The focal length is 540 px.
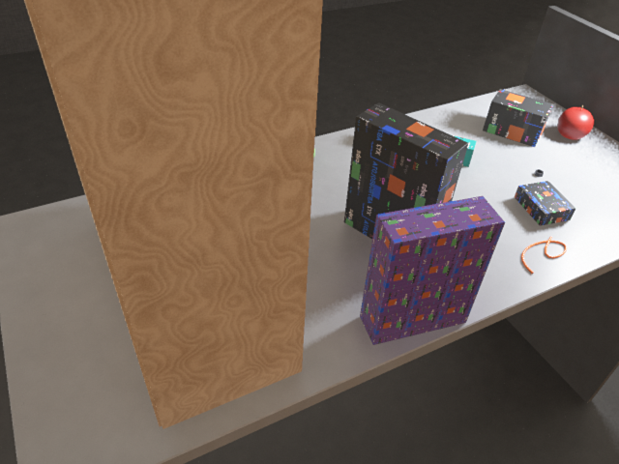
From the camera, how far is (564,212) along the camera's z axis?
1.01 meters

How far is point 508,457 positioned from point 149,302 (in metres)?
1.27

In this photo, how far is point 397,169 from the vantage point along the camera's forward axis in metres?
0.85

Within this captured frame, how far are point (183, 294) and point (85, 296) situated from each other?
14.85 inches

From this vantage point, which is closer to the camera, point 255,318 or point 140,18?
point 140,18

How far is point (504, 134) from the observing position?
123.5cm

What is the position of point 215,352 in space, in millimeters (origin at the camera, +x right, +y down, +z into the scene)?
(-113, 144, 640)

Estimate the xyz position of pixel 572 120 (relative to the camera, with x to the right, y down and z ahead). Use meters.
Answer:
(0.589, -0.251, 1.202)

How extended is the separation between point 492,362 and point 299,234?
4.270ft

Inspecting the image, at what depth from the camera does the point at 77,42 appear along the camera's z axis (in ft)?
1.15

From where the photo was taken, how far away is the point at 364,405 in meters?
1.54

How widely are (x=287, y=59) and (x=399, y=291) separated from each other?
0.40m

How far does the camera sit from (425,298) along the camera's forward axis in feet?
2.49

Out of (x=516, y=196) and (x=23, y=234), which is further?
(x=516, y=196)

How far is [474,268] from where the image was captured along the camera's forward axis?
2.448 feet

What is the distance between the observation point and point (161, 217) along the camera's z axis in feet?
1.56

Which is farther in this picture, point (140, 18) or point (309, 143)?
point (309, 143)
